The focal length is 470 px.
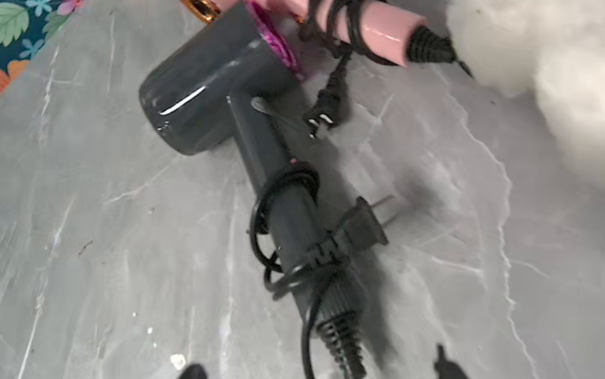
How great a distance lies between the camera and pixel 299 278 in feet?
0.885

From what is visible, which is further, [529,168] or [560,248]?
[529,168]

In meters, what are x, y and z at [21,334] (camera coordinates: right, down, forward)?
(-0.243, 0.113, 0.434)

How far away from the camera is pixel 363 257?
1.008 ft

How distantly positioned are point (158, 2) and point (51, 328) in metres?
0.335

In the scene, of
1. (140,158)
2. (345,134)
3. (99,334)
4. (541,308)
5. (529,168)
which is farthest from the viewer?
(140,158)

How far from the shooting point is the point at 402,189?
12.25 inches

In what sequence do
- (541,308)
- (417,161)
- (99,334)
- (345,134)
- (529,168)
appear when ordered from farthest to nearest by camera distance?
(99,334)
(345,134)
(417,161)
(529,168)
(541,308)

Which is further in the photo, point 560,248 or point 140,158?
point 140,158

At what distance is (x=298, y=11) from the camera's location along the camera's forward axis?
359 mm

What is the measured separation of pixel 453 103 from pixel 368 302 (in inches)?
5.22

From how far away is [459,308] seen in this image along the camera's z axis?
10.66 inches

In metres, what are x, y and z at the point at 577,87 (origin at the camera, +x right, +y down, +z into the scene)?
(0.092, -0.032, 0.155)

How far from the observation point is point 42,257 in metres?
0.460

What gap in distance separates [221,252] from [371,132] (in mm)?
138

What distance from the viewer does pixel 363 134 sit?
340 millimetres

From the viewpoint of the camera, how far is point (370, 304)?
0.295 metres

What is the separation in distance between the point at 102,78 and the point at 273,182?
1.085ft

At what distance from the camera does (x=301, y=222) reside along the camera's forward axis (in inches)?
11.49

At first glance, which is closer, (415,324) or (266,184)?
(415,324)

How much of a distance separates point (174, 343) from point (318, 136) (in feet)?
0.566

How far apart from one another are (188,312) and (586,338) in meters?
0.248

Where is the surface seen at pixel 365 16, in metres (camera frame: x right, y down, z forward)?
(0.045, -0.115, 0.323)
